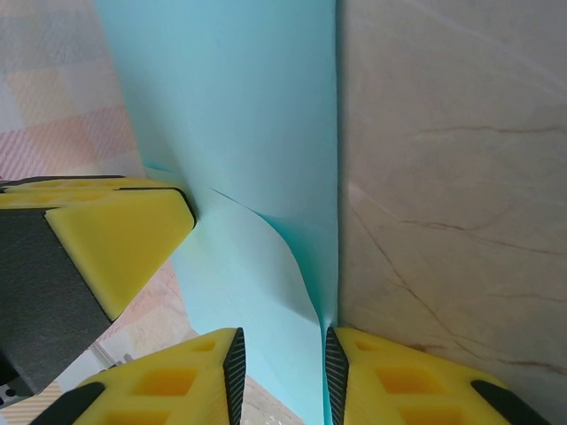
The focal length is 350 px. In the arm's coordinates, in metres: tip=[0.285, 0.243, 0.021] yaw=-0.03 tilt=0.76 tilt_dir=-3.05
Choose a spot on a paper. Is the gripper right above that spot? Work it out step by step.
Paper: pixel (229, 80)
Spot straight below the gripper: (311, 321)
Gap right in the picture ≈ -0.027 m
Gap up in the picture ≈ 0.063 m
Picture right, in the arm's axes = (cos(yaw), sin(yaw)) = (cos(-0.03), sin(-0.03)) = (1.000, -0.030)
Picture up, in the arm's axes = (-sin(yaw), cos(yaw)) = (0.030, 1.000)
Move = gap right · picture right + gap up · picture up = -0.027 · (1.000, -0.030) + 0.063 · (0.030, 1.000) = (-0.025, 0.064) m
Goal = tip + move = (0.285, 0.243) + (-0.025, 0.064) = (0.260, 0.307) m
Length of the move = √((-0.025)² + 0.064²) = 0.069 m
Lined up (within 0.02 m)? 0.069 ≥ 0.02, so no
